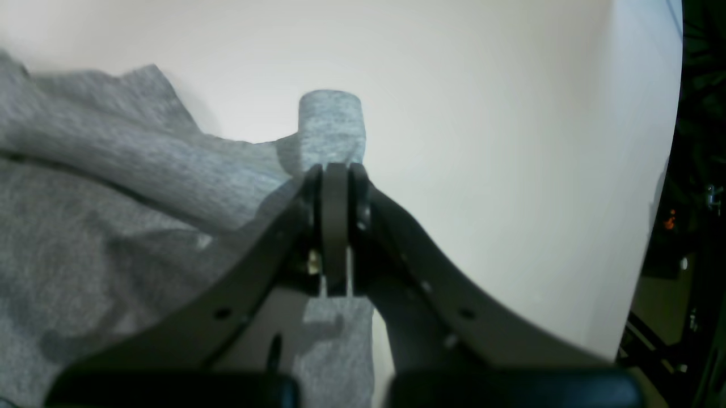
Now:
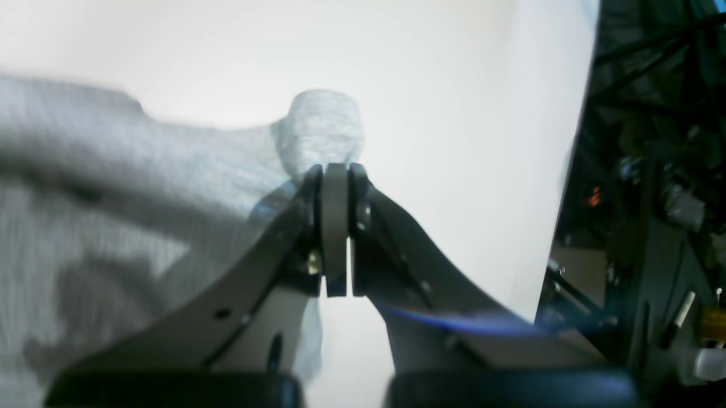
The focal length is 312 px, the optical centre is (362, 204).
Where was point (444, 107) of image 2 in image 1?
[512, 127]
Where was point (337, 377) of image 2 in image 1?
out of view
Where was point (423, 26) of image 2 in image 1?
[492, 36]
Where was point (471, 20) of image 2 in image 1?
[545, 27]
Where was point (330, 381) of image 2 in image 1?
out of view
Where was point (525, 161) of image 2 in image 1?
[601, 186]
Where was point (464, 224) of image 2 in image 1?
[530, 259]
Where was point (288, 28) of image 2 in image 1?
[347, 44]
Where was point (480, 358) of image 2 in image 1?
on the gripper
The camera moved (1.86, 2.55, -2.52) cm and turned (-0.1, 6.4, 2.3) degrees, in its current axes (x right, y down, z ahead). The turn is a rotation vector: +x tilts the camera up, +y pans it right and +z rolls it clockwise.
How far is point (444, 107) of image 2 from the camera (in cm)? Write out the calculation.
Match in image 1: (512, 127)
Lens distortion: small
Without the rotation = (512, 127) rotated by (0.1, -6.4, -2.3) degrees = (468, 125)
Parallax in x = 468 - 444 = 24 px
Pixels from centre = 468 - 362 = 106 px
Depth = (focal length · move right - pixels from centre · move ahead) / parallax = (312 · 1.86 - 106 · (-2.52)) / 24 = (580.32 - (-267.12)) / 24 = 847.44 / 24 = 35.3 cm
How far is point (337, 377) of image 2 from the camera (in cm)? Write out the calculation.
Match in image 1: out of view, so can't triangulate
Depth by eye ≈ 27.4 cm
